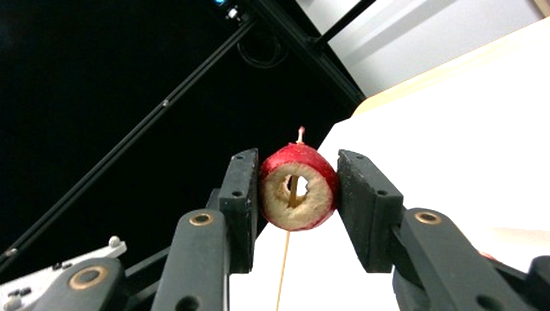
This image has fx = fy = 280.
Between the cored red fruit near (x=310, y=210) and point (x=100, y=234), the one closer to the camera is the cored red fruit near (x=310, y=210).
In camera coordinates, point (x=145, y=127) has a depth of 103.1 cm.
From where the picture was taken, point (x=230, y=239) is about 7.3 cm away.
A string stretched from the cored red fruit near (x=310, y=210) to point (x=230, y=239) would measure 2.9 cm.
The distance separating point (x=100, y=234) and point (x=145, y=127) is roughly 39.6 cm.
